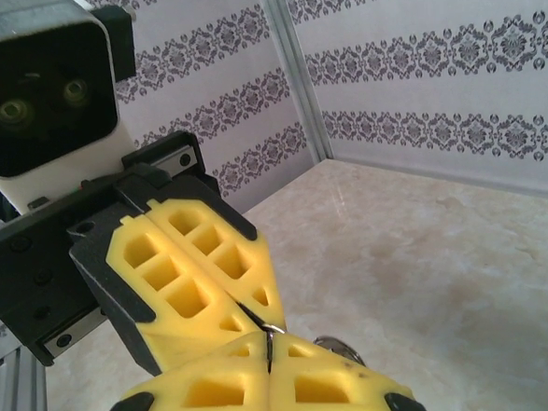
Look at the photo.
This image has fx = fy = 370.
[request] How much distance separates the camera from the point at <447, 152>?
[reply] 25.8 in
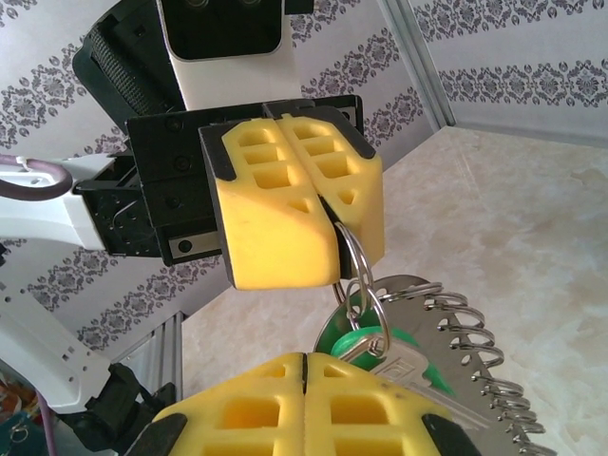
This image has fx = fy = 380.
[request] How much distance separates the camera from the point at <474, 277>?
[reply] 18.0 in
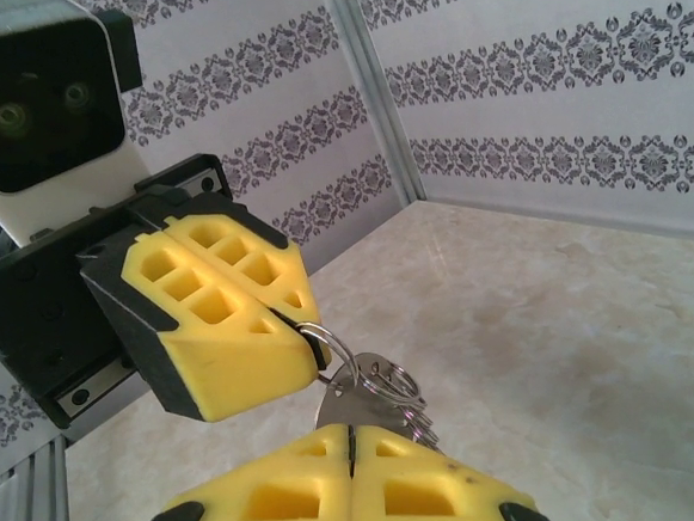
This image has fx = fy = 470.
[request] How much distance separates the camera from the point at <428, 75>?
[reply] 29.7 in
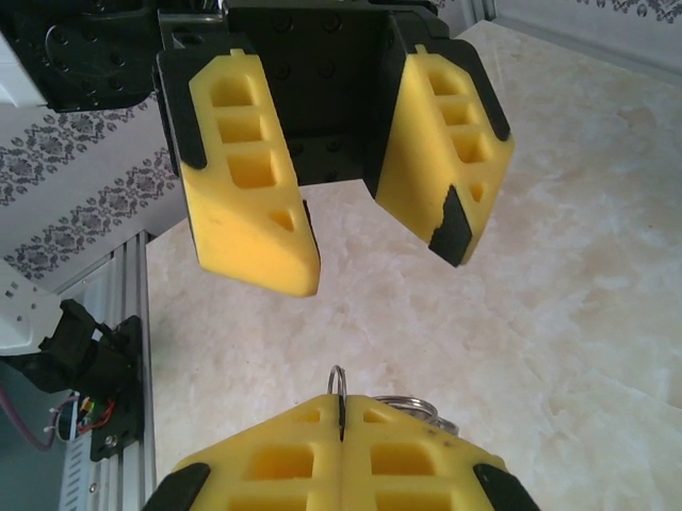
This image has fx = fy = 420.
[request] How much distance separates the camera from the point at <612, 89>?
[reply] 19.3 in
